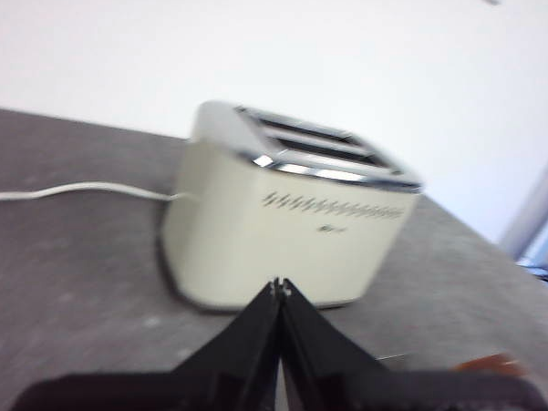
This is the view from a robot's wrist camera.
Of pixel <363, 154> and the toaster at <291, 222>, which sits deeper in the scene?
Pixel <363, 154> sits farther back.

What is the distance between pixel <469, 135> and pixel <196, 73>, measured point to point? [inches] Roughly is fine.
The distance is about 32 inches.

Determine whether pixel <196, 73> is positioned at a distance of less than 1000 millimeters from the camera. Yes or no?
Yes

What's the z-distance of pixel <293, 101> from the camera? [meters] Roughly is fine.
0.90 meters from the camera.

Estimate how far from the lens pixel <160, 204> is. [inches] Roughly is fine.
It's 23 inches away.

